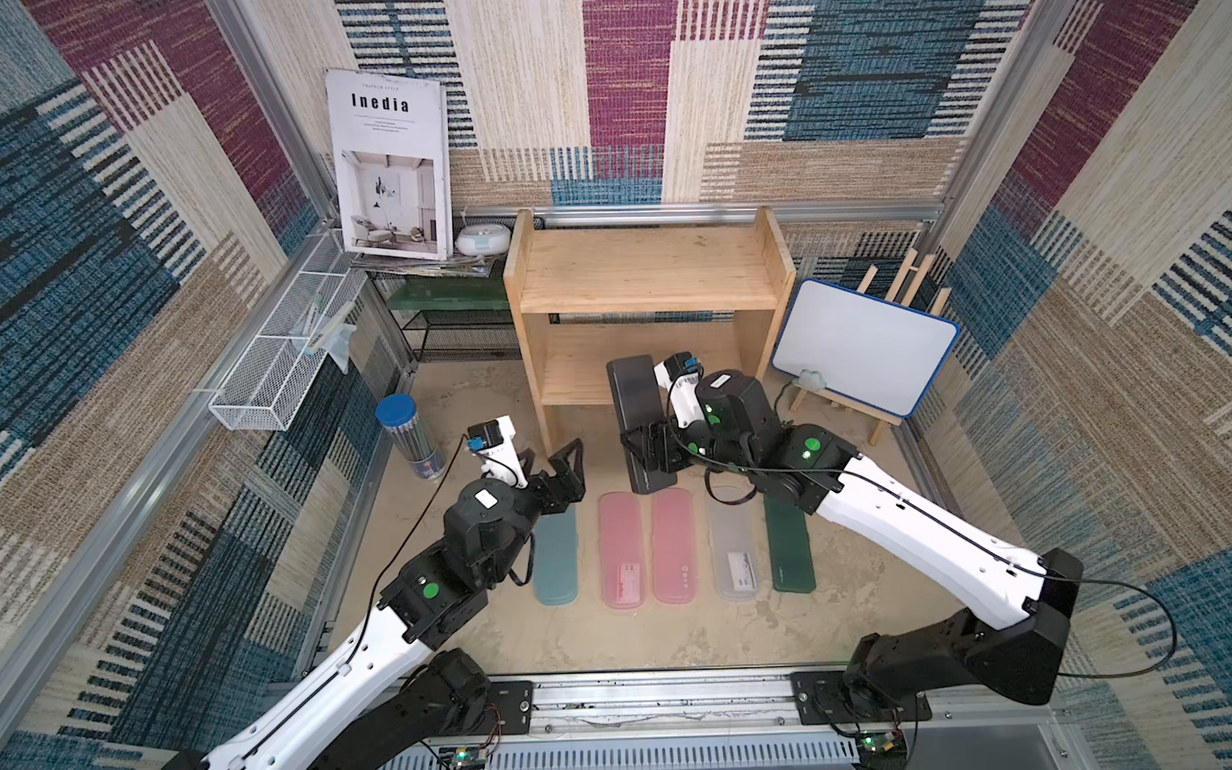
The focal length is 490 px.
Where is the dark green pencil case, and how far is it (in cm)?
(792, 569), 86.2 cm
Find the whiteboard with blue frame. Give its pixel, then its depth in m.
(894, 356), 0.923 m
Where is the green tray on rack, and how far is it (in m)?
(415, 293), 1.010 m
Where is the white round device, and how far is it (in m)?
(481, 239), 0.876 m
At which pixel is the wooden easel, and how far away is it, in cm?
(915, 289), 90.0 cm
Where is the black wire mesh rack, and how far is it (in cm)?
(432, 335), 120.0 cm
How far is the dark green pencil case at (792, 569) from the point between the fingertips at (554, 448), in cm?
49.0
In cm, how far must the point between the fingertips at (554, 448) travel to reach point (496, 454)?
12.0
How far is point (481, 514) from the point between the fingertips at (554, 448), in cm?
21.9
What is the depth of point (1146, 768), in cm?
63.7
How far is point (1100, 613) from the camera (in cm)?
68.7
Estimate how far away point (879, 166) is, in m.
0.912
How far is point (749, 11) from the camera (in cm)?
72.0
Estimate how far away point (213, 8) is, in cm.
68.6
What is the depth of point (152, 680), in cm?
58.6
